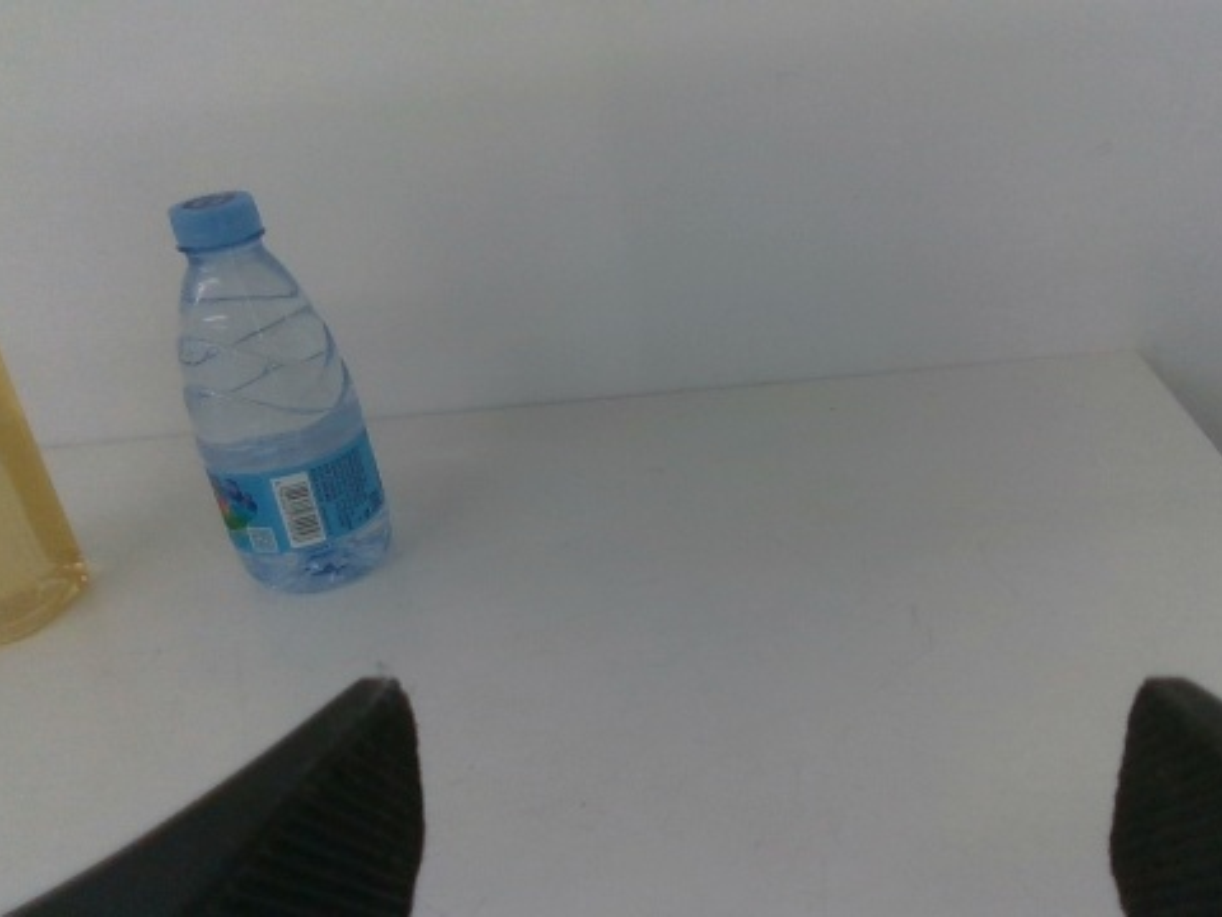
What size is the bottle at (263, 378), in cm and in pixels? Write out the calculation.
Actual span ~ 16.8 cm
Endpoints: (202, 196), (333, 587)
Apparent span = sqrt((333 - 202)**2 + (587 - 196)**2) = 412 px
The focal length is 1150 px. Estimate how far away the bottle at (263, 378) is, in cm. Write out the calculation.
Depth = focal length * actual span / apparent span = 1150 * 16.8 / 412 = 46.9 cm
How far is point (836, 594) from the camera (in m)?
0.463
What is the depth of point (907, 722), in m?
0.393
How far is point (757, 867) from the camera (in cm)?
34.1
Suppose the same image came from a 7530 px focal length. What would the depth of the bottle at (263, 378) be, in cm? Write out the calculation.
Depth = focal length * actual span / apparent span = 7530 * 16.8 / 412 = 307.0 cm
